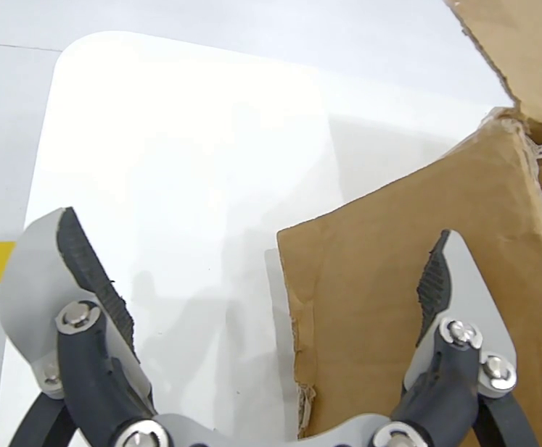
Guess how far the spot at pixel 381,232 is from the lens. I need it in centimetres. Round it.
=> 16 cm
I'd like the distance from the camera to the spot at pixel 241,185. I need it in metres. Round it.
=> 0.26 m
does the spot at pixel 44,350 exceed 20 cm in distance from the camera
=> no
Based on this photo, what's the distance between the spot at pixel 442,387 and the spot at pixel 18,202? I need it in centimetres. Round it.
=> 100 cm
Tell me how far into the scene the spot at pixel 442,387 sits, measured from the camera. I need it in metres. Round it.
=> 0.07 m
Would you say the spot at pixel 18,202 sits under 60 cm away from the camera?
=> no
